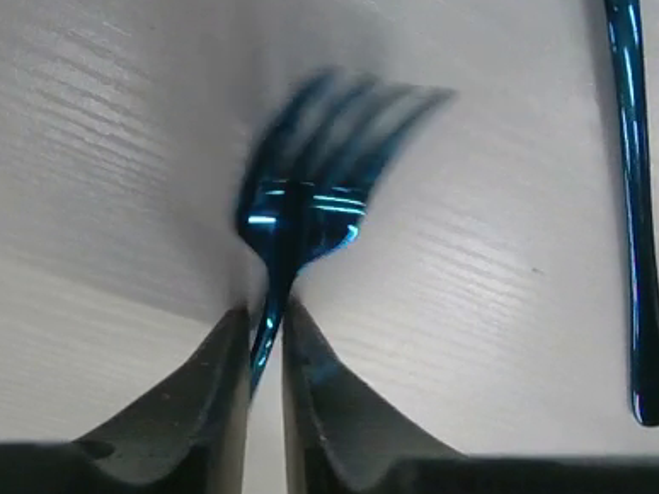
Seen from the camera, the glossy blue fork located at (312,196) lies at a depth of 12 centimeters.
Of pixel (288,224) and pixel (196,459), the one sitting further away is pixel (288,224).
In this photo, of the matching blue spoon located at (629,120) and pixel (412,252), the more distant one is pixel (412,252).
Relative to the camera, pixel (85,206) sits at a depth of 12 centimeters.
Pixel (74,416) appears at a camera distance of 17 centimeters.
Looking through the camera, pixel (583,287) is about 15 centimeters away.
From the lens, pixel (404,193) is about 12 centimeters away.
